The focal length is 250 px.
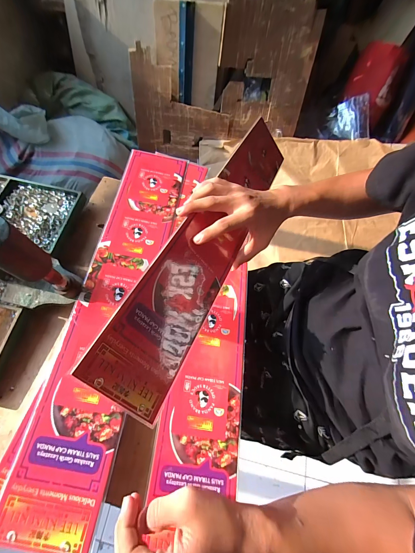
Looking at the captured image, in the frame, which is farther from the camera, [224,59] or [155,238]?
[224,59]

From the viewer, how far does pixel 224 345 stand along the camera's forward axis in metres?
0.398

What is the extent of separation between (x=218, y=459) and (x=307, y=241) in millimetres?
1082

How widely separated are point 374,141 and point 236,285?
4.874ft

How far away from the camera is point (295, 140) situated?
51.48 inches

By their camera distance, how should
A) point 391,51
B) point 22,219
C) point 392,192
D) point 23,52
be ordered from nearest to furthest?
point 392,192
point 22,219
point 23,52
point 391,51

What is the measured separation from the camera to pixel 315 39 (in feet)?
3.570

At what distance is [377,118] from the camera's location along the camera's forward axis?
4.770ft

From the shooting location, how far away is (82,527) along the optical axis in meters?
0.281

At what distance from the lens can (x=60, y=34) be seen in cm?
116.9

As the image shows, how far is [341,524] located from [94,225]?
53.0 centimetres

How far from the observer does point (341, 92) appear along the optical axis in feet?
4.525

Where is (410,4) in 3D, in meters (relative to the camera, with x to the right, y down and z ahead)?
(0.971, -1.314, 1.178)

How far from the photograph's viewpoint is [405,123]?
64.09 inches

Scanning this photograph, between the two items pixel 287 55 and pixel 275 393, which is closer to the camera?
pixel 275 393

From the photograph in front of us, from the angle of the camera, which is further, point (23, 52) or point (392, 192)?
point (23, 52)

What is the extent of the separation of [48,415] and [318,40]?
1.661 meters

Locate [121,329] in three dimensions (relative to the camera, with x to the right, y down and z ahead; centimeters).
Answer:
(-9.2, 5.4, 26.3)

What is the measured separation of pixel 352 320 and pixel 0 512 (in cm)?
49.3

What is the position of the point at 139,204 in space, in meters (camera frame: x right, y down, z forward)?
(-0.127, -0.133, 0.443)

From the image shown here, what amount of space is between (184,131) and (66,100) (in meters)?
0.632

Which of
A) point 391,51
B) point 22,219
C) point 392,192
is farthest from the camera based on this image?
point 391,51

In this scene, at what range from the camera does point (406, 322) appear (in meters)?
0.299
